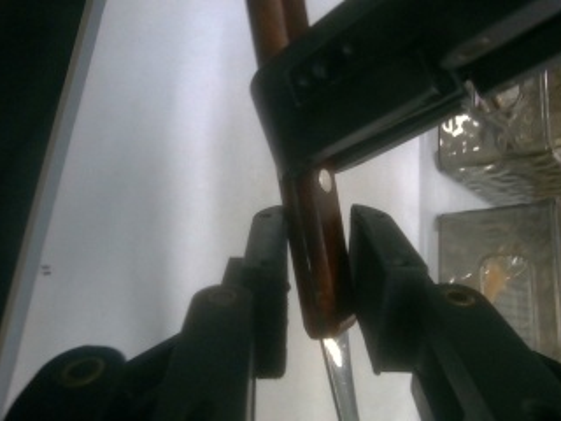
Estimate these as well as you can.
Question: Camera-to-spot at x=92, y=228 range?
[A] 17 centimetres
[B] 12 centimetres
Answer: [B] 12 centimetres

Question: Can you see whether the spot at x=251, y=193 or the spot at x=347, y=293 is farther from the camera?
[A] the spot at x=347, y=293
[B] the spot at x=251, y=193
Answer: [B] the spot at x=251, y=193

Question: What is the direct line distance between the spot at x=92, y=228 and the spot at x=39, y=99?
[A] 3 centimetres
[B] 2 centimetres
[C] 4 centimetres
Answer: [C] 4 centimetres

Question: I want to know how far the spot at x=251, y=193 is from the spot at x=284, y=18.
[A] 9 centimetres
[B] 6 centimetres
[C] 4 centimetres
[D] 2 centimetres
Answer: [A] 9 centimetres

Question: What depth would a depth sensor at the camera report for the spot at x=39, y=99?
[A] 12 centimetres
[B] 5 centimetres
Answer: [A] 12 centimetres

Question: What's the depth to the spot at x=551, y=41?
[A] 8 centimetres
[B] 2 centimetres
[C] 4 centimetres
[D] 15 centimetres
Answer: [A] 8 centimetres

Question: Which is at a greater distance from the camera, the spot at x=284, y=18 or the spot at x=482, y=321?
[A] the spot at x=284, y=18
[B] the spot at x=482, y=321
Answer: [A] the spot at x=284, y=18

